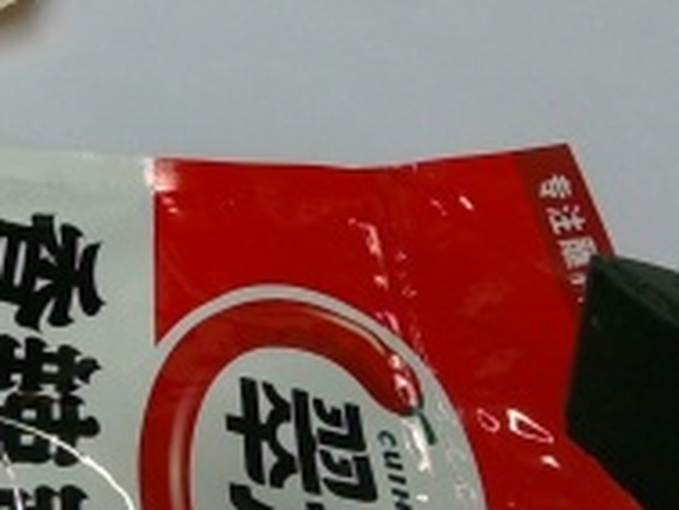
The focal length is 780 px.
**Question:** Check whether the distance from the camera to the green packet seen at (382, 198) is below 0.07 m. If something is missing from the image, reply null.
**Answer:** null

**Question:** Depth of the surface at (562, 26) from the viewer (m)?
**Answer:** about 0.26 m

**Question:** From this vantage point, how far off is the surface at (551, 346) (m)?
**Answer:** about 0.17 m

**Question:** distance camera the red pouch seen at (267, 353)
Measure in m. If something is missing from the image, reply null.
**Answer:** about 0.16 m

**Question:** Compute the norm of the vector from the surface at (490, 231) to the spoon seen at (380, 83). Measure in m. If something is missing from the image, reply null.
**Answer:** null

